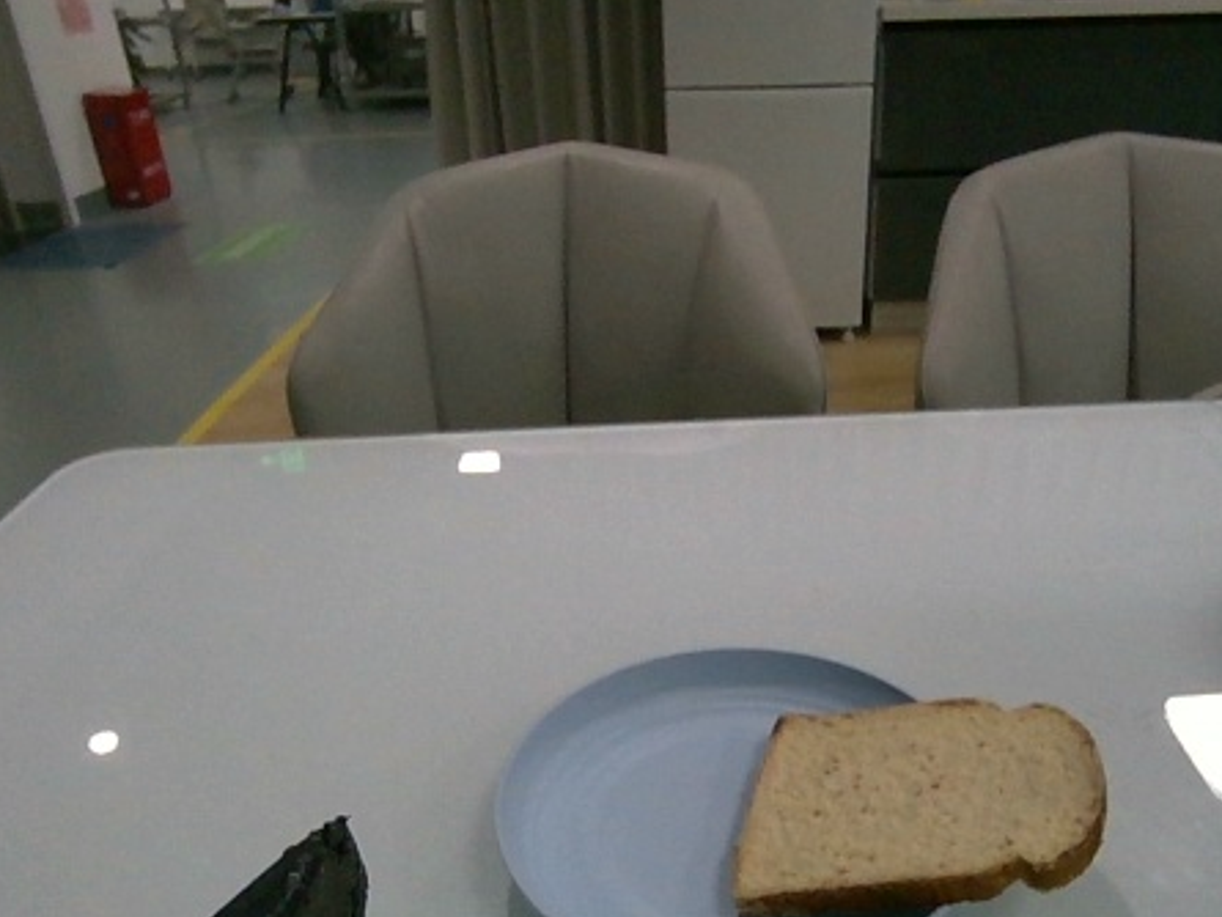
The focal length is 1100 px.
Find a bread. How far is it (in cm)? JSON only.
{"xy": [915, 805], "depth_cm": 41.9}
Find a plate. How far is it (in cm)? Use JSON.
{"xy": [624, 792], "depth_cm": 48.0}
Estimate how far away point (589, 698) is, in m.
0.517
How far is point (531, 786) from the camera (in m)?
0.479
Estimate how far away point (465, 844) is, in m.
0.455
